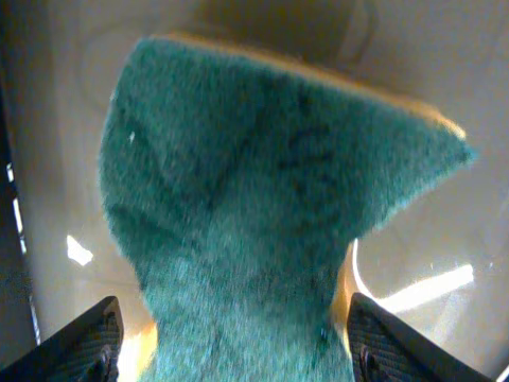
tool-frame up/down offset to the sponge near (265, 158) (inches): up by 2
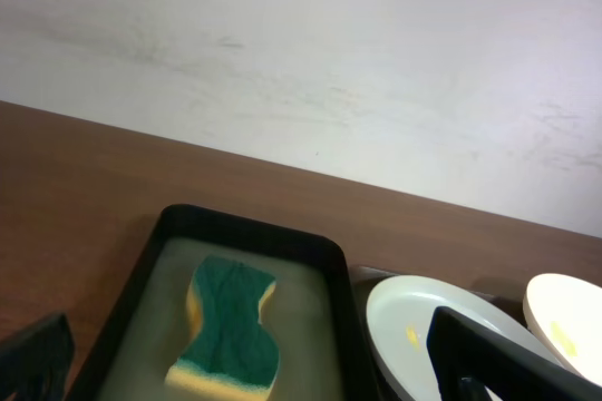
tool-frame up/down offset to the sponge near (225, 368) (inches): down by 5
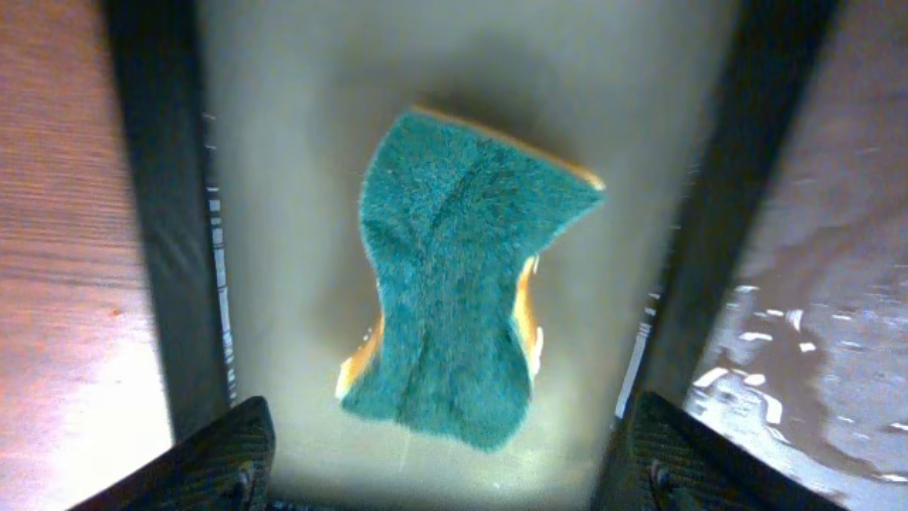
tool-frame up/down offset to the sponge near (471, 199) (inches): up by 1
